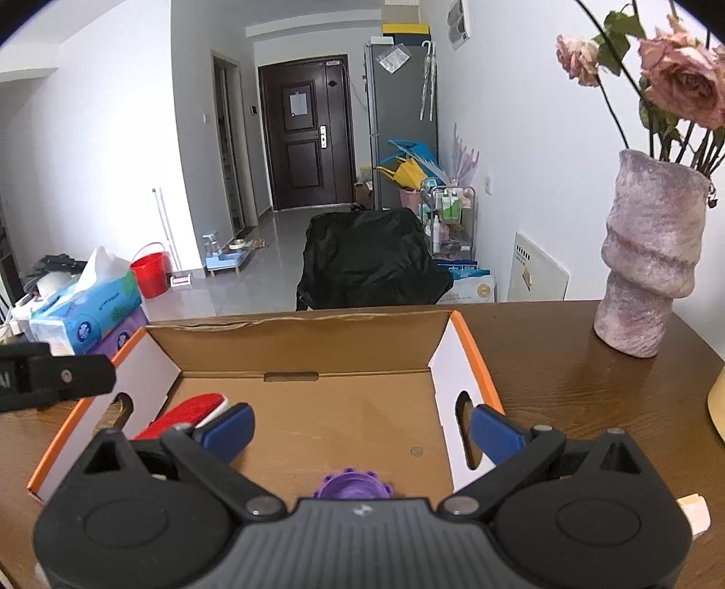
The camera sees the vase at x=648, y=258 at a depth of 10 in.
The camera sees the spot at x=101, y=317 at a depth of 12 in.
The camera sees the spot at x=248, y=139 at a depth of 133 in.
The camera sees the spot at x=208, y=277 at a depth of 103 in.
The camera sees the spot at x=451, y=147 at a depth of 81 in.
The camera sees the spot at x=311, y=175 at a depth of 163 in.
